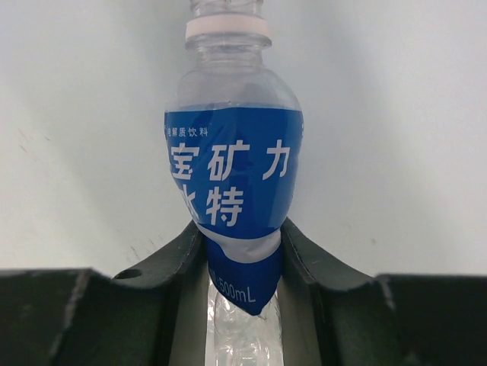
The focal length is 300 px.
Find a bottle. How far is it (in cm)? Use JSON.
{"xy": [233, 118], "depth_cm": 9.4}
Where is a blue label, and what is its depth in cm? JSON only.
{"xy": [233, 155], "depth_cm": 9.7}
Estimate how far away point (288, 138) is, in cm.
10.2
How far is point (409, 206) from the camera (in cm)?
15.9
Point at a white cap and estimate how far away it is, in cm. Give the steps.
Pixel: (218, 23)
Endpoints: (186, 26), (267, 26)
Apparent size = 267 - 186 = 81 px
True size: about 2.8 cm
Distance from the camera = focal length * true size / apparent size = 300 * 2.8 / 81 = 10.4 cm
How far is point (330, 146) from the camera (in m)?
0.158
